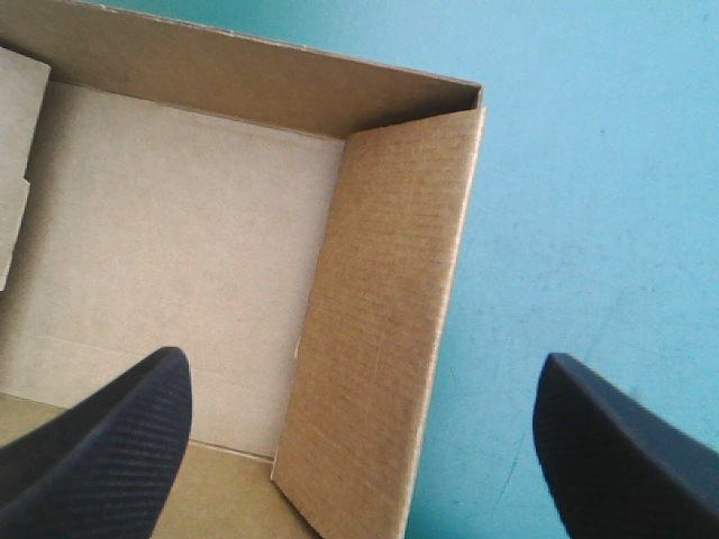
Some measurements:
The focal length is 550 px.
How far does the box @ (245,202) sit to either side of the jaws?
left 6.3 cm

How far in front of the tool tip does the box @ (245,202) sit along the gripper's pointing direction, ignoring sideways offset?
18.5 cm

